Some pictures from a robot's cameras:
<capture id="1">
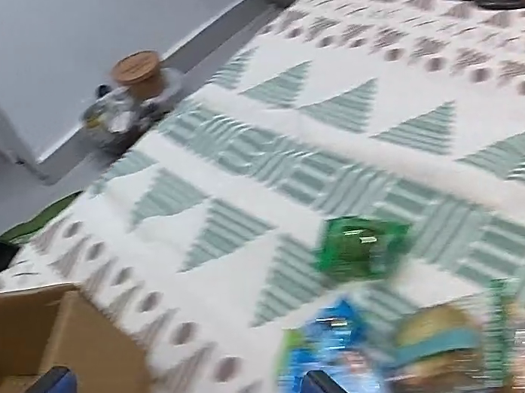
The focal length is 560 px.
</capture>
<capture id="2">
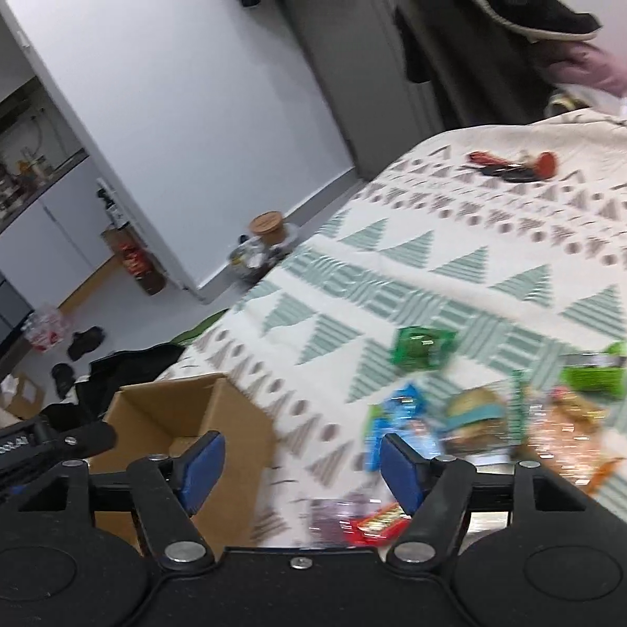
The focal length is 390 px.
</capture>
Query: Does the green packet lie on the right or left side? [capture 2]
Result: Right
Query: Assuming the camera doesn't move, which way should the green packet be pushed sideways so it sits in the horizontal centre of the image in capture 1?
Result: Left
